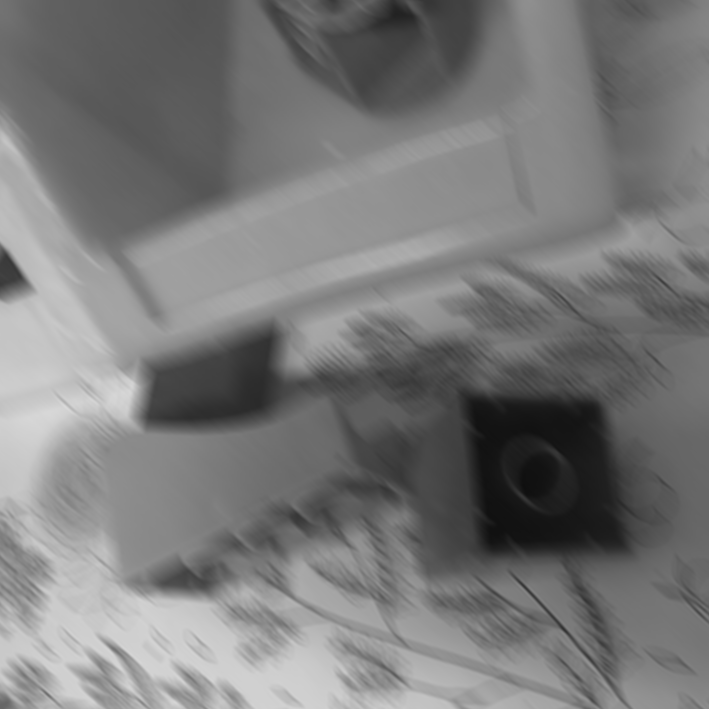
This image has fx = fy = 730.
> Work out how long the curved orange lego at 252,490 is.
Somewhere around 2.7in.
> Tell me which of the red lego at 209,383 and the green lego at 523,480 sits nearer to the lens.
the green lego
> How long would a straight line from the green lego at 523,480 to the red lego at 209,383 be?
Approximately 3.4in.
